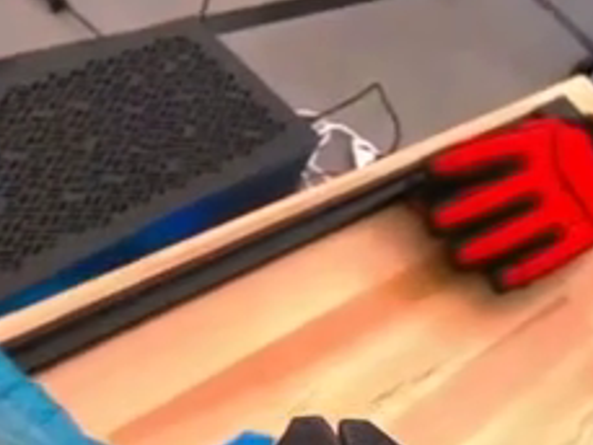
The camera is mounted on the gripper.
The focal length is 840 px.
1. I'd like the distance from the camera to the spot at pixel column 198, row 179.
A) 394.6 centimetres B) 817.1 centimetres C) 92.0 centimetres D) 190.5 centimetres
C)
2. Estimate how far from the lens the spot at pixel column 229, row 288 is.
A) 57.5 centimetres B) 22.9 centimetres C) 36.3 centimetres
A)
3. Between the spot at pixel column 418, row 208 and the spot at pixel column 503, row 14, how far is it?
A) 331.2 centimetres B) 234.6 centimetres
B)
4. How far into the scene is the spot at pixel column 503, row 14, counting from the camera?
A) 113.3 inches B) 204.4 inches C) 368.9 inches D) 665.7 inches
A)
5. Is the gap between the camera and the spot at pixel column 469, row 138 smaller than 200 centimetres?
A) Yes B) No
A)
